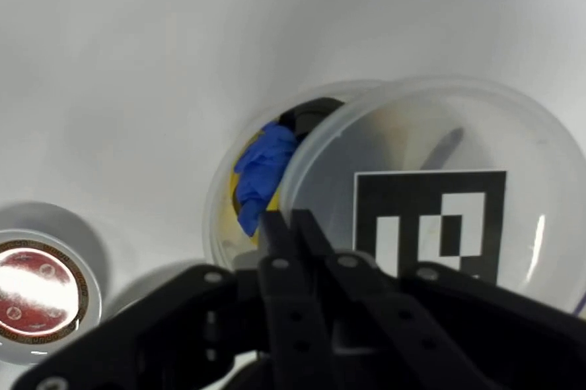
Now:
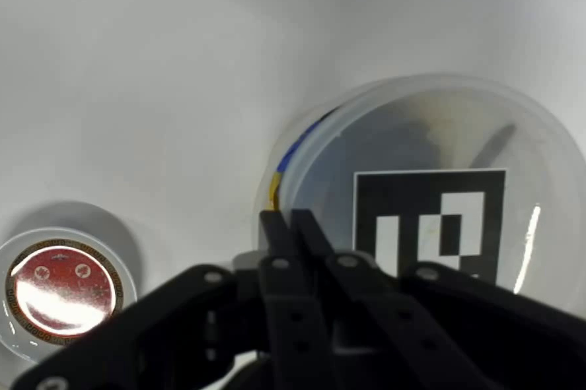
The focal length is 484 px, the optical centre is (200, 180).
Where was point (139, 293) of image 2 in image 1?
[105, 293]
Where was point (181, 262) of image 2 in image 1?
[146, 262]
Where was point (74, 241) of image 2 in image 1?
[37, 242]
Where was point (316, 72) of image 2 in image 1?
[275, 72]
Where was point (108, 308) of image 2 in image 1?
[73, 307]
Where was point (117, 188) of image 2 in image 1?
[80, 189]
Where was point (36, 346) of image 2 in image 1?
[1, 345]
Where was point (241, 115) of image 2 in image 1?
[201, 116]
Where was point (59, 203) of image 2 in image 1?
[21, 204]
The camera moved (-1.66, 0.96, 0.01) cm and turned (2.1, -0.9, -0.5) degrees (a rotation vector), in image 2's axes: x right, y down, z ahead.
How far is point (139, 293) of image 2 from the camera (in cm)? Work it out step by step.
Match in image 1: (105, 293)
Lens distortion: small
Without the rotation = (105, 293) rotated by (-2.1, 0.9, 0.5) degrees = (111, 311)
Shift in x = 111 − 139 = -28 px
Pixels from centre = 111 − 200 = -89 px
Depth = (focal length × move right − pixels from centre × move ahead) ÷ shift = (484 × (-1.66) − (-89) × 0.01) ÷ (-28) = (-803.44 − (-0.89)) ÷ (-28) = -802.55 ÷ (-28) = 28.7 cm
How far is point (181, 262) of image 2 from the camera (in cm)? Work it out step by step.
Match in image 1: (146, 262)
Lens distortion: small
Without the rotation = (146, 262) rotated by (-2.1, 0.9, 0.5) degrees = (153, 280)
Shift in x = 153 − 181 = -28 px
Pixels from centre = 153 − 200 = -47 px
Depth = (focal length × move right − pixels from centre × move ahead) ÷ shift = (484 × (-1.66) − (-47) × 0.01) ÷ (-28) = (-803.44 − (-0.47)) ÷ (-28) = -802.97 ÷ (-28) = 28.7 cm
